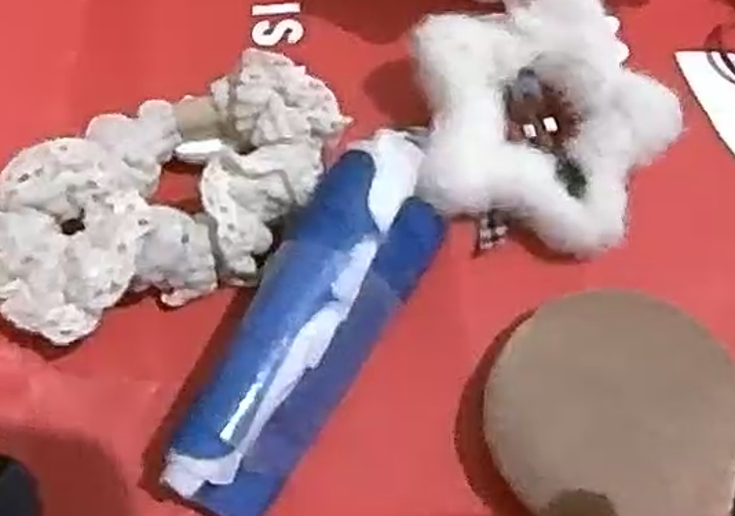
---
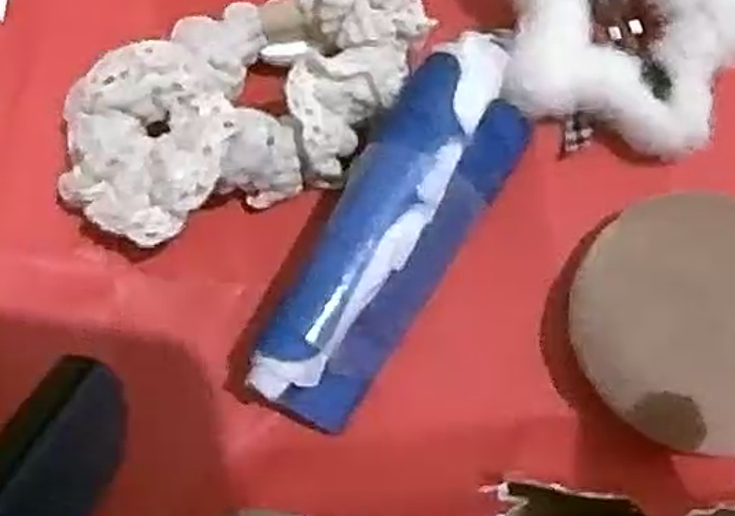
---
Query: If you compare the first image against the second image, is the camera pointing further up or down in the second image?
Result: down
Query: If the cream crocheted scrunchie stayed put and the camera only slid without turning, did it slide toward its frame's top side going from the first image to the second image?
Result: no
